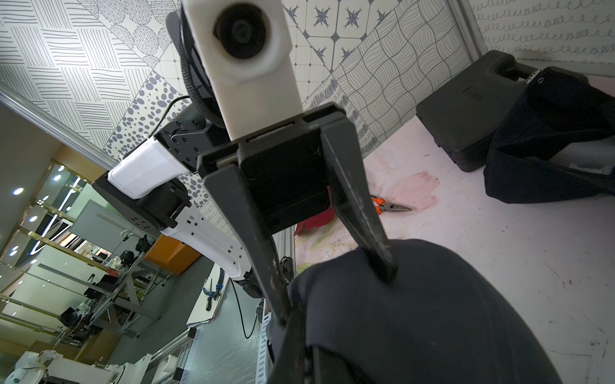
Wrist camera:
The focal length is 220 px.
Of the spot at (x=121, y=205) and the spot at (x=553, y=19), the one in front from the camera's view is the spot at (x=121, y=205).
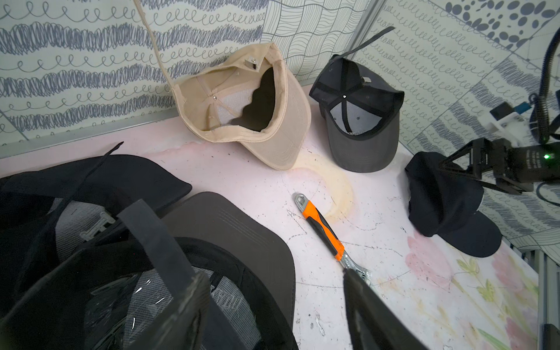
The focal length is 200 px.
Of the spot at (x=380, y=245) and the spot at (x=211, y=239), the one in front from the camera's view is the spot at (x=211, y=239).
